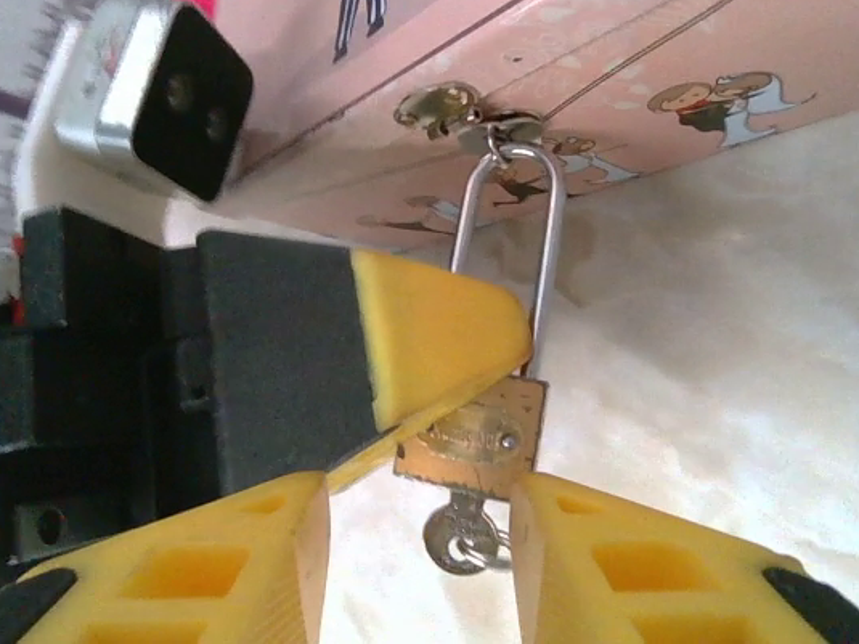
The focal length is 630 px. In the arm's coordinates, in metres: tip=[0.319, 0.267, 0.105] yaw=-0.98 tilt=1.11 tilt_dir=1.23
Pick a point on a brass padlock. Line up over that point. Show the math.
Brass padlock: pixel (474, 429)
Where the gripper would land: (720, 499)
Offset right in the image ≈ -0.019 m
Offset up in the image ≈ 0.014 m
Image right, in the arm's axes = (cos(yaw), sin(yaw)) = (cos(-0.98), sin(-0.98)) = (0.557, -0.830)
Image up, in the arm's axes = (-sin(yaw), cos(yaw)) = (0.830, 0.557)
Move = offset right · image right + offset up · image up = -0.019 · (0.557, -0.830) + 0.014 · (0.830, 0.557) = (0.001, 0.024) m
Target = tip + move = (0.319, 0.267) + (0.001, 0.024) = (0.320, 0.291) m
Length of the move = √(0.001² + 0.024²) = 0.024 m
Lined up before the move (within 0.02 m)? 0.024 ≥ 0.02, so no
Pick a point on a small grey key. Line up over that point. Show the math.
Small grey key: pixel (456, 535)
Where the gripper would land: (720, 499)
Offset right in the image ≈ -0.028 m
Offset up in the image ≈ -0.006 m
Image right, in the arm's axes = (cos(yaw), sin(yaw)) = (cos(-0.98), sin(-0.98)) = (0.557, -0.830)
Image up, in the arm's axes = (-sin(yaw), cos(yaw)) = (0.830, 0.557)
Move = offset right · image right + offset up · image up = -0.028 · (0.557, -0.830) + (-0.006) · (0.830, 0.557) = (-0.021, 0.020) m
Target = tip + move = (0.319, 0.267) + (-0.021, 0.020) = (0.298, 0.287) m
Length of the move = √((-0.021)² + 0.020²) = 0.029 m
Lined up before the move (within 0.02 m)? 0.029 ≥ 0.02, so no
